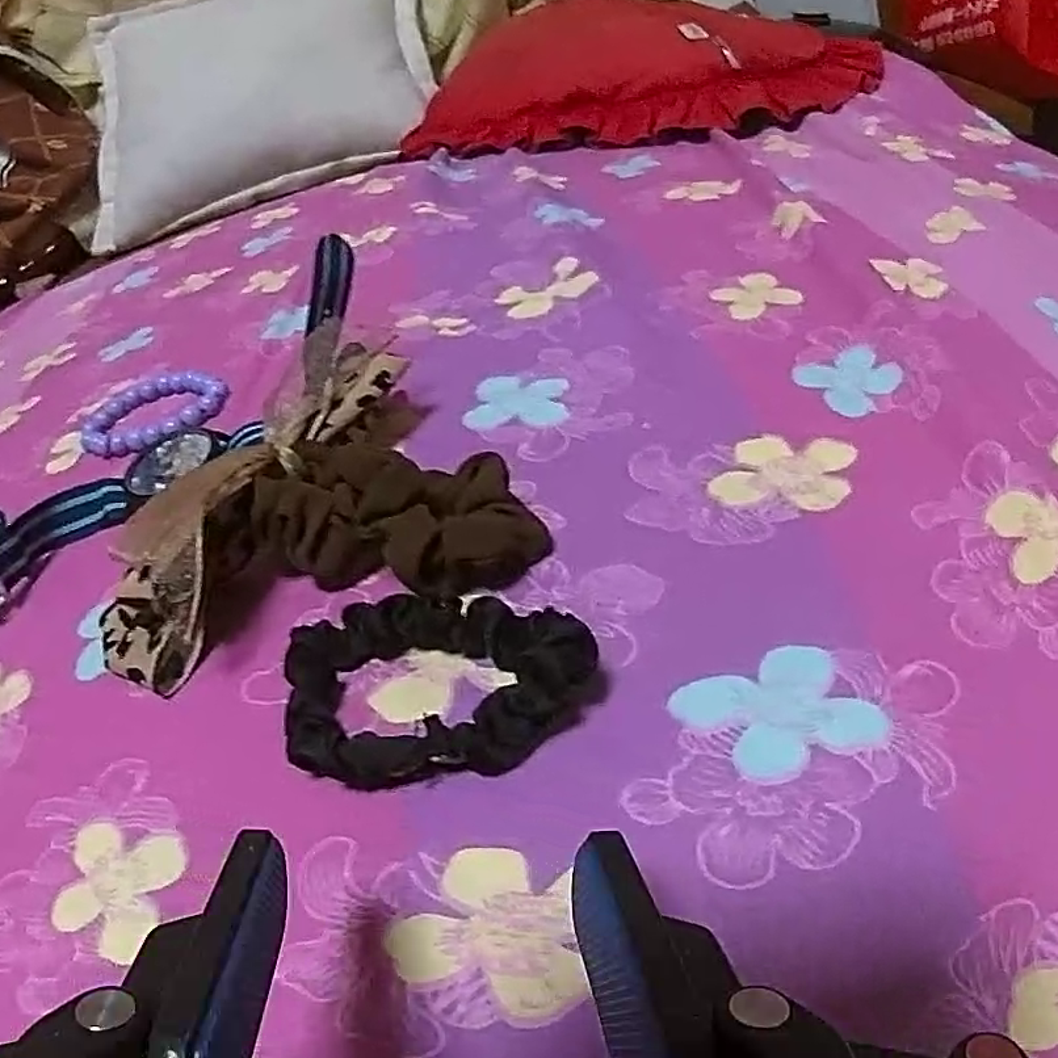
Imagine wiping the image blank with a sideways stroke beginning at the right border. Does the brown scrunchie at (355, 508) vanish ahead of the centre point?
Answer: no
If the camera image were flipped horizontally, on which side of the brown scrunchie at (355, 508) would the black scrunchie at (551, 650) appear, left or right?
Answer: left
